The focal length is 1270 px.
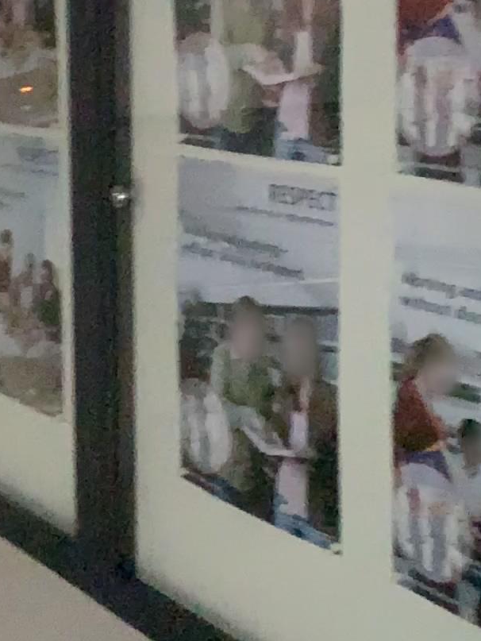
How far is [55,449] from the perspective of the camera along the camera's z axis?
1.93 metres

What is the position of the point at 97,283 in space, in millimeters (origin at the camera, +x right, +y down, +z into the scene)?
(-198, -51, 1764)

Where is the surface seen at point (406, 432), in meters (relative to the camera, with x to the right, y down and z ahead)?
(0.17, 0.11, 1.35)

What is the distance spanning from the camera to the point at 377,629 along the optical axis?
142 centimetres

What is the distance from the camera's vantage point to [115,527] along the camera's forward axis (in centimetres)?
180

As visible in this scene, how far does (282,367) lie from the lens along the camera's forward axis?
4.85 ft

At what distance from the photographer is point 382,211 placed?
1316 mm

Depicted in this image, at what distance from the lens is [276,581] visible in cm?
155

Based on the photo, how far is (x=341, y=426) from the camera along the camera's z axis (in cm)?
141

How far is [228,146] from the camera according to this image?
1.50 m

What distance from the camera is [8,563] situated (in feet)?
6.94
